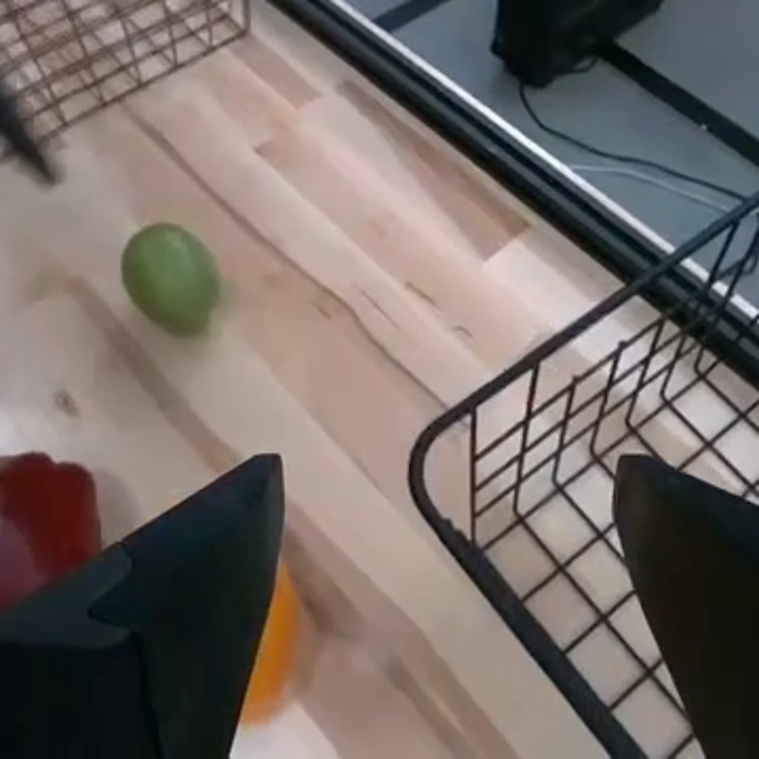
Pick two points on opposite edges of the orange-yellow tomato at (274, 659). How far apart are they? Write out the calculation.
True span ≈ 5.0 cm
Edges: (259, 719), (293, 588)
Span in the image = √((293 - 259)² + (719 - 588)²) = 135 px
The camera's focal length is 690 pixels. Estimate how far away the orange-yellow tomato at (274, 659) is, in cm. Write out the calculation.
Distance = focal length × true span / span in the image = 690 × 5.0 / 135 = 25.6 cm
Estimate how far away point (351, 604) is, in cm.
31.1
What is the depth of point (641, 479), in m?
0.10
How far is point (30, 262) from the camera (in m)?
0.40
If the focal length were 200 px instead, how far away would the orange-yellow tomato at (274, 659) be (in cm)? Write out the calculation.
Distance = focal length × true span / span in the image = 200 × 5.0 / 135 = 7.4 cm
